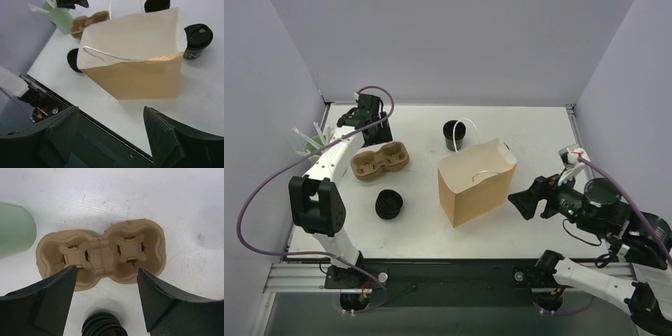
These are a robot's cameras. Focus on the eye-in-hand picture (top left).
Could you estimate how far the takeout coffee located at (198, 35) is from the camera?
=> It's roughly 398 mm from the lens.
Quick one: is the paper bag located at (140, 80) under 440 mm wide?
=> Yes
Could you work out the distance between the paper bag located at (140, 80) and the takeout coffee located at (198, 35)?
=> It's about 240 mm.
